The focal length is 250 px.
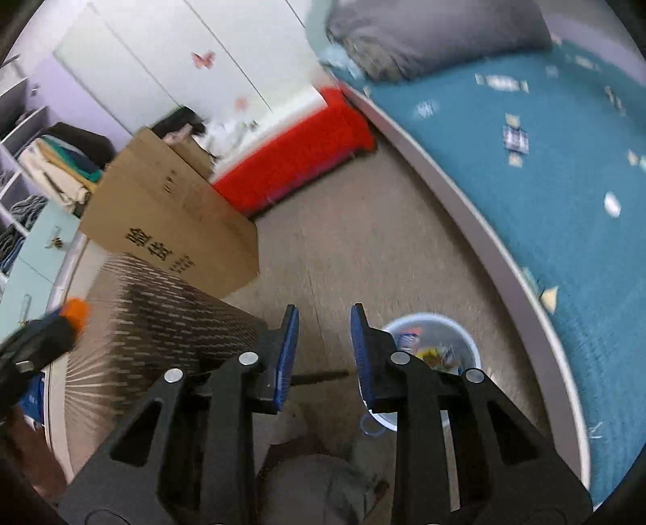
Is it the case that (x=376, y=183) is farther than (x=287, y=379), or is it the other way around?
(x=376, y=183)

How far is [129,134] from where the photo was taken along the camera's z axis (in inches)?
40.80

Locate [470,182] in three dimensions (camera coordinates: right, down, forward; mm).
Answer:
(264, -120, 382)

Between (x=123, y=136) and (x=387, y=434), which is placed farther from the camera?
(x=123, y=136)

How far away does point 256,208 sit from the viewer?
4.233 feet

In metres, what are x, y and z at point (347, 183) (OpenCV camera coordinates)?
(0.117, -0.321, 1.185)

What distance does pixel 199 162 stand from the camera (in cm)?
107.2

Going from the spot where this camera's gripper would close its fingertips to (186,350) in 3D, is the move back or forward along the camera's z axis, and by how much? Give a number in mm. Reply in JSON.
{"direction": "forward", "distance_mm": 90}

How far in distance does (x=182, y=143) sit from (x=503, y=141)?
1.245m

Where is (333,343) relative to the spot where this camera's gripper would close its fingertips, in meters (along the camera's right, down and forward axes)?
(0.032, 0.287, 0.682)

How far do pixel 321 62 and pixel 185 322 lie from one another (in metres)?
1.343

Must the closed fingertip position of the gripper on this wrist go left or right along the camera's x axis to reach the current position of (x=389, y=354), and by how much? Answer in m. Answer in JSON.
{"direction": "right", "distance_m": 0.023}

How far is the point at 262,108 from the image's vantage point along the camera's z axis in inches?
47.84

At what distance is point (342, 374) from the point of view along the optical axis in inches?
25.28

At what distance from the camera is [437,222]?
84.7 centimetres

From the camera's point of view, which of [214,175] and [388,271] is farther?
[214,175]

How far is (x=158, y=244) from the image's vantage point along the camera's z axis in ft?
2.884

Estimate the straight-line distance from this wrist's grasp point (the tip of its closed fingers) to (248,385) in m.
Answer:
0.067

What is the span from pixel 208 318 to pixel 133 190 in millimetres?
716

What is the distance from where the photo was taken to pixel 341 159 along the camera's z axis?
1.200 m

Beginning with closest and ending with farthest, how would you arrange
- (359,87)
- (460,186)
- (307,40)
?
(460,186)
(359,87)
(307,40)

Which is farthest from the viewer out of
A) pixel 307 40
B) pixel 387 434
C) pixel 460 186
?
pixel 307 40

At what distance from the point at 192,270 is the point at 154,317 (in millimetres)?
926

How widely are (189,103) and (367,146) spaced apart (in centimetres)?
102.0

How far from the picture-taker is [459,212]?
46.2 centimetres

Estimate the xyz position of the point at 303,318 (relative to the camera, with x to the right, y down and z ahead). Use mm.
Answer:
(-78, 263, 920)

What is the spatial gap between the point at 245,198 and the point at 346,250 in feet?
2.002
